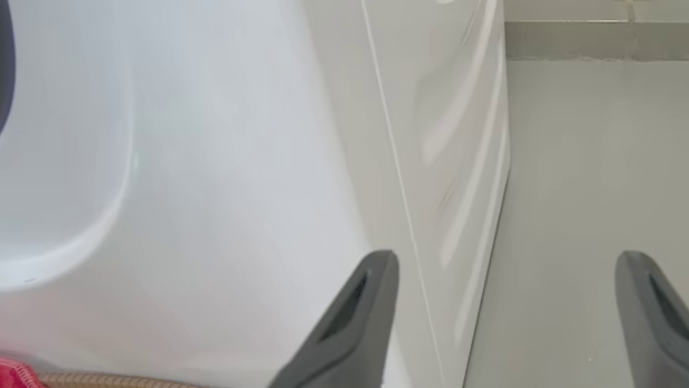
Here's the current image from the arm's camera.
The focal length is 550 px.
Input: I'm checking: the white washing machine seen at (244, 55) further than 15 centimeters from the camera?
Output: Yep
Input: Is the spot at (509, 386) or is the spot at (82, 349) the farther one from the camera?
Output: The spot at (509, 386)
Input: i need the depth for the spot at (428, 204)
A rough figure will do.
Output: 34 centimeters
Input: Is the spot at (651, 35) nearer the camera than the spot at (666, 126) is?
Output: Nope
